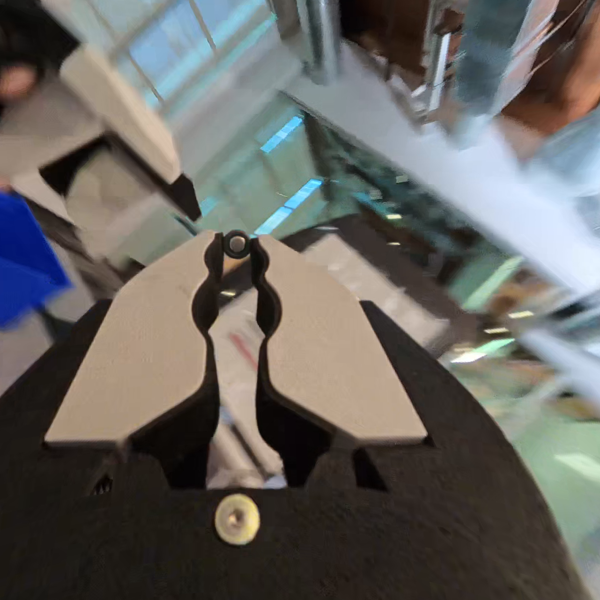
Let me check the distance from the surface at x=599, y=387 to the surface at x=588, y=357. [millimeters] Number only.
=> 244
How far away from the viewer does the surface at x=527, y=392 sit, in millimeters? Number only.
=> 4265
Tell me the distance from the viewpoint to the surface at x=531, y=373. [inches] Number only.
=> 168.8
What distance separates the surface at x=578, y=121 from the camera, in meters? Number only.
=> 2.322
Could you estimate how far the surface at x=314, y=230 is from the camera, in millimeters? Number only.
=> 606
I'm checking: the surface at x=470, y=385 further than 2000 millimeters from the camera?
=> Yes.
